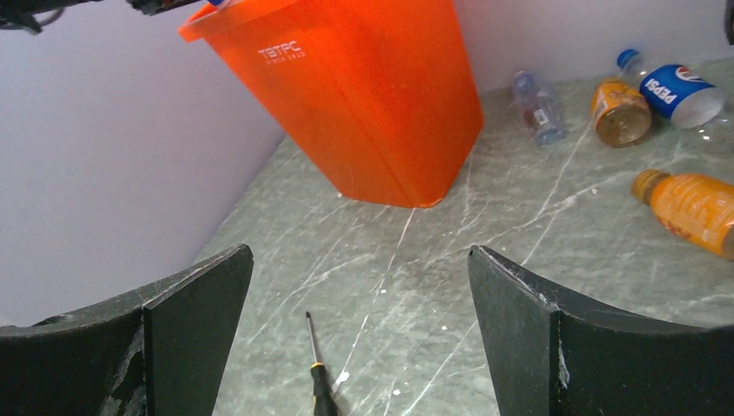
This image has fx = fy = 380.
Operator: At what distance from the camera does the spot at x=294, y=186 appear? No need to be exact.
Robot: ~33 inches.
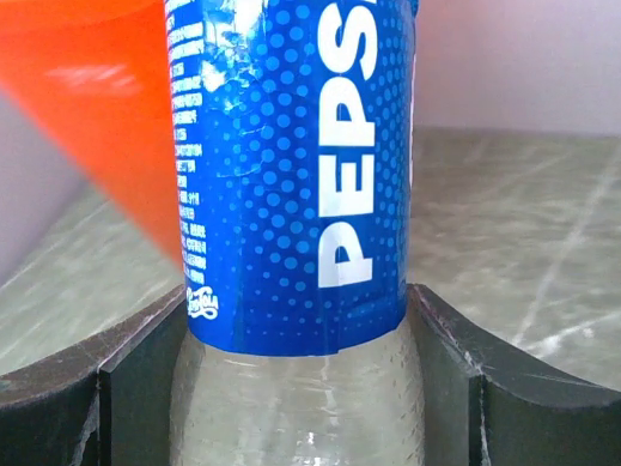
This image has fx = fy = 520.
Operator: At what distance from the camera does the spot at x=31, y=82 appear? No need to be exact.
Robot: ~15 inches.
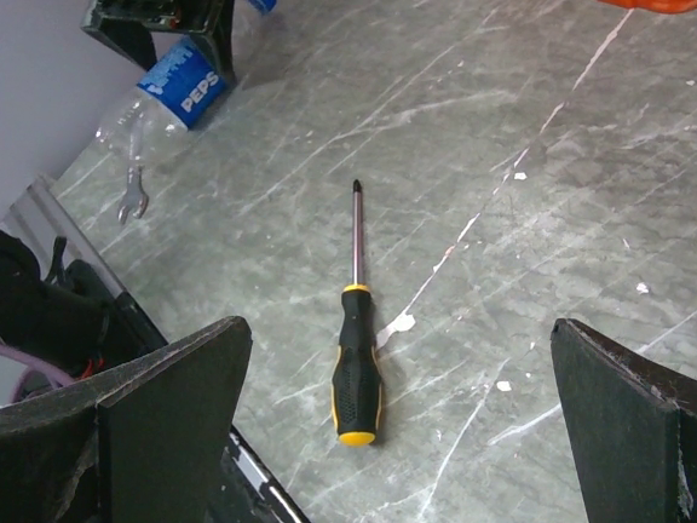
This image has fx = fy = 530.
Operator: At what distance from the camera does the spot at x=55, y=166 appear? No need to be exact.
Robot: ~27 inches.
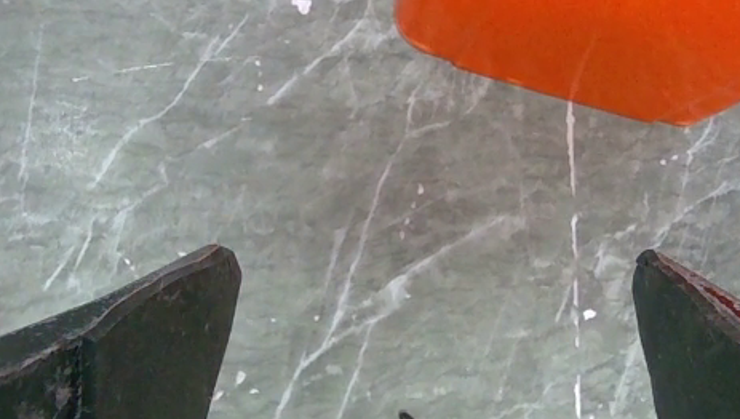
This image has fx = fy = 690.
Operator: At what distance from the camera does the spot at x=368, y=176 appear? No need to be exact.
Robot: ~16 inches.
